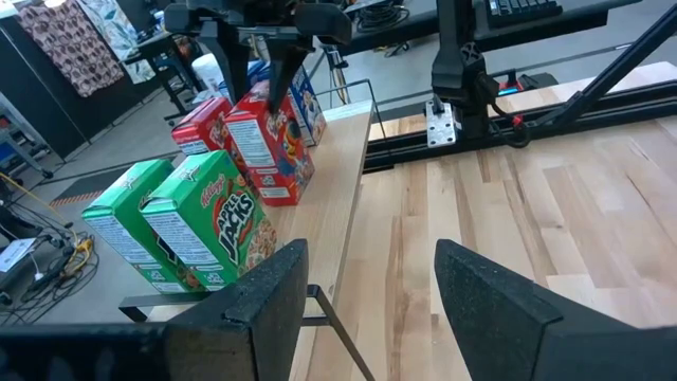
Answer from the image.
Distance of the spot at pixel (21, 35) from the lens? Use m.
4.100 metres
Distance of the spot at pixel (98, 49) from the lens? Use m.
4.896 metres
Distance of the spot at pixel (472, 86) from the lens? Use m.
0.546 metres
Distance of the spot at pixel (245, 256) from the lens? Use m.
0.294 metres
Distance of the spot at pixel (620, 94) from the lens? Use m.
0.571 metres
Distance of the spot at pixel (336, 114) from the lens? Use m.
0.567 metres
